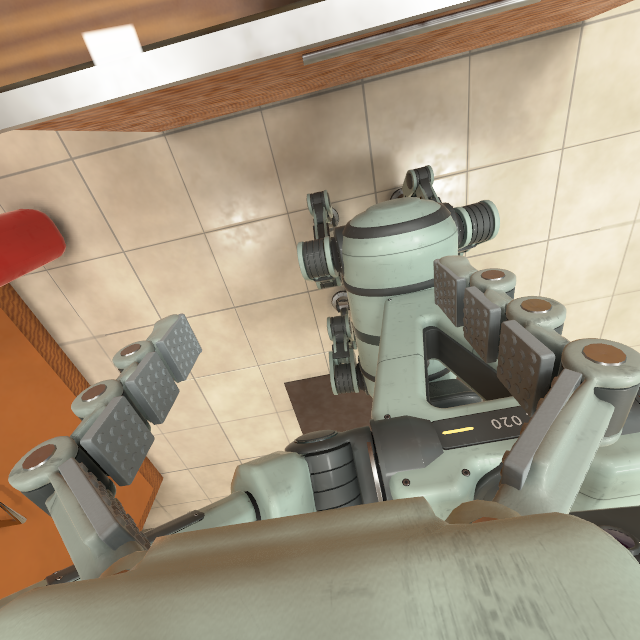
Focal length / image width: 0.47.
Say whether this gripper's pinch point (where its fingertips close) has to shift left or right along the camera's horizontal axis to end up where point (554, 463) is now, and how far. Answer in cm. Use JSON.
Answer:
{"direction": "right", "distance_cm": 4.8}

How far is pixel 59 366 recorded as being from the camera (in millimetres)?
1368

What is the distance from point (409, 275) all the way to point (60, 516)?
632 mm

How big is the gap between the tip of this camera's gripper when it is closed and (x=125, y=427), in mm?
86

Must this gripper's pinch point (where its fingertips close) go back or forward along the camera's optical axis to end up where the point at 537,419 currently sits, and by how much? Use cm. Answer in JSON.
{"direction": "back", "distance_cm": 8.6}

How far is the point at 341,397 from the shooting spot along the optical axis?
1.60 m

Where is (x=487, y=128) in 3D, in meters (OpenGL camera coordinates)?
(0.546, 0.625, -1.026)

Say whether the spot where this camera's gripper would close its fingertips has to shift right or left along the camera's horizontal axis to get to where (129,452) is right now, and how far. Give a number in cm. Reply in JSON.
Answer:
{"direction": "left", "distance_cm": 5.5}

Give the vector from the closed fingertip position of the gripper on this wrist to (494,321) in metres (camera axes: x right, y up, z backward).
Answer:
(0.060, -0.007, 0.050)

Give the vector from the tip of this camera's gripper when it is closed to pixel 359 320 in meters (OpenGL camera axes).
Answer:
(0.099, -0.007, -0.598)

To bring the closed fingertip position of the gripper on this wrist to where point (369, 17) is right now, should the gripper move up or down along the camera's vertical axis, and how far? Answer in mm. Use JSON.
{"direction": "up", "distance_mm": 247}

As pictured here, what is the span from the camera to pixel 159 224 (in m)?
1.14

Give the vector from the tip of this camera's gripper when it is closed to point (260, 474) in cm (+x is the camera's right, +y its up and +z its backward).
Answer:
(-5.6, -16.3, -17.1)

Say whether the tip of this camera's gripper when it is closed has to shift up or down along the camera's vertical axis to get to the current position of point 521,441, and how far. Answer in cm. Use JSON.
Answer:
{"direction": "down", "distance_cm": 2.9}

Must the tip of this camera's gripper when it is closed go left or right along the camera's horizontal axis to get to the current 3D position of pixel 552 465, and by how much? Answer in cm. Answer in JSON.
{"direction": "right", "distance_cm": 4.8}

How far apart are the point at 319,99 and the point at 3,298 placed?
1363 mm

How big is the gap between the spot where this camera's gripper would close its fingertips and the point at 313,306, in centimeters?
118.7

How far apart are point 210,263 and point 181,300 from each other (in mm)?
215

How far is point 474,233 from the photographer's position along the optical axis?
688 millimetres

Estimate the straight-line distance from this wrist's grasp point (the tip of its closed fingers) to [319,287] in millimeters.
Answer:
754
